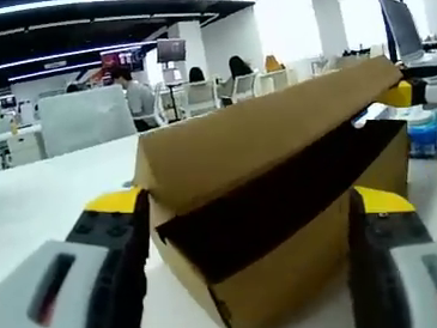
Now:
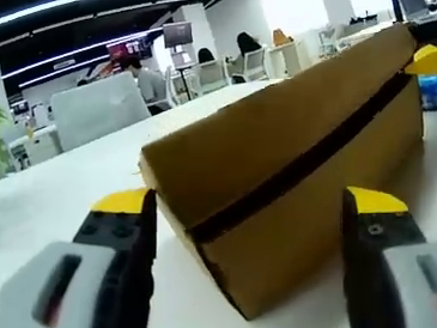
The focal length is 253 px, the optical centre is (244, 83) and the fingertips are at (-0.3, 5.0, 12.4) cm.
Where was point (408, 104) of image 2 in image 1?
[398, 149]
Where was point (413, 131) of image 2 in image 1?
[399, 173]
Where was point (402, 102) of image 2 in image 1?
[393, 147]
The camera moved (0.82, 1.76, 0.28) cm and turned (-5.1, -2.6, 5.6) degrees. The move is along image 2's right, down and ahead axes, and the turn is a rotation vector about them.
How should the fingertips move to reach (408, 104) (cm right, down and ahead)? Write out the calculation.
In image 1: (398, 149)
Lens distortion: too large to triangulate
Depth by eye ~ 23.3 cm
Right of the camera ~ 17.9 cm
Down from the camera ~ 2.4 cm
From the fingertips = (right, down, depth) - fingertips = (17.9, 2.4, 23.3) - (-0.3, 5.0, 12.4) = (18.2, -2.6, 10.9) cm
If I closed now, would that point be between the fingertips? no
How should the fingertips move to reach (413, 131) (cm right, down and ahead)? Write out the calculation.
In image 1: (399, 173)
Lens distortion: too large to triangulate
Depth by eye ~ 24.9 cm
Right of the camera ~ 20.1 cm
Down from the camera ~ 5.7 cm
From the fingertips = (right, down, depth) - fingertips = (20.1, 5.7, 24.9) - (-0.3, 5.0, 12.4) = (20.4, 0.7, 12.5) cm
If I closed now, would that point be between the fingertips? no
